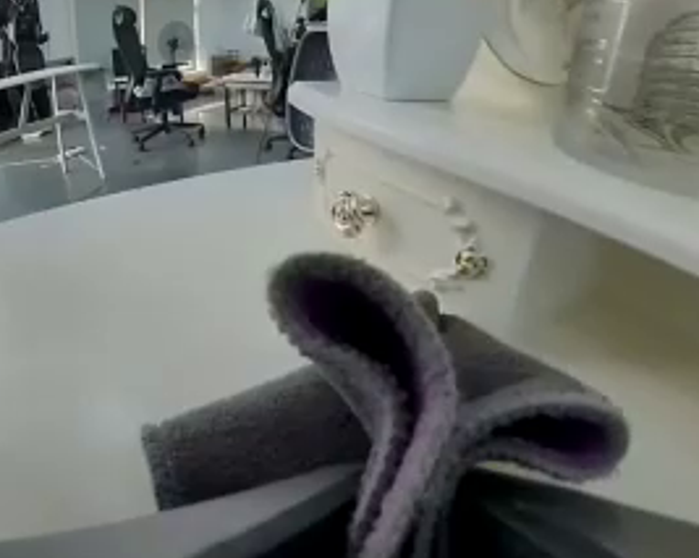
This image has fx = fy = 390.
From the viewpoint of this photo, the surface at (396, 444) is 0.072m away.
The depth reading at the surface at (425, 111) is 0.176m.
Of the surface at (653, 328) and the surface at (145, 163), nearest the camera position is the surface at (653, 328).
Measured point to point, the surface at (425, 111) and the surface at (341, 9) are 0.076m apart.
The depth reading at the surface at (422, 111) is 0.176m.
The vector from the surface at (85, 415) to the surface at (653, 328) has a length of 0.279m.
